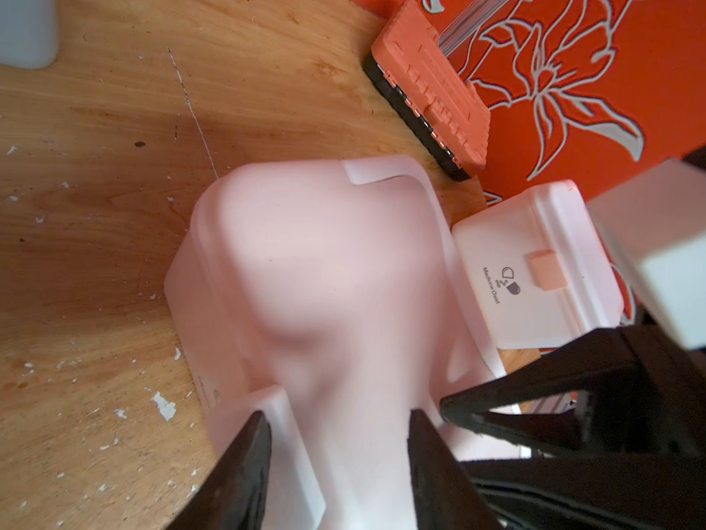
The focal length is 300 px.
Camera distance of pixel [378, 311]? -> 14.2 cm.
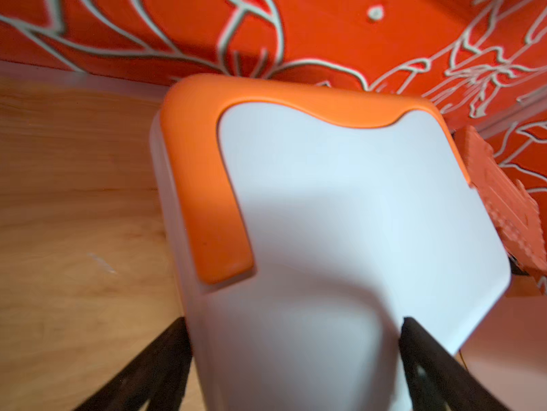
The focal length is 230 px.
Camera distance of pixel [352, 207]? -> 10.0 cm.
